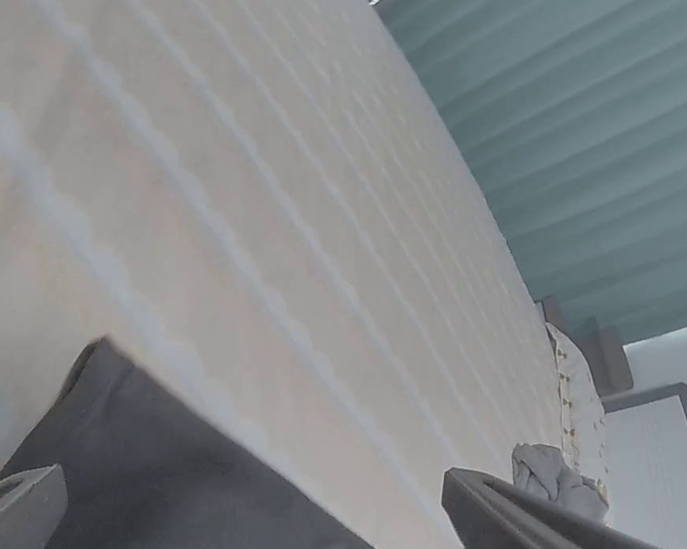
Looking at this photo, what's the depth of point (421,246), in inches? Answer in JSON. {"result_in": 20.7}
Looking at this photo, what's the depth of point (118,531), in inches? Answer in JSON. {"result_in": 4.8}
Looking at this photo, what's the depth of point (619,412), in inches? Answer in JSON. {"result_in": 58.8}
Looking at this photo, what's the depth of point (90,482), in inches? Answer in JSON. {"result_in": 4.7}
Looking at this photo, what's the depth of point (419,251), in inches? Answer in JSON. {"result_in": 20.2}
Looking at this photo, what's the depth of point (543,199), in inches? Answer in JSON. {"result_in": 59.6}
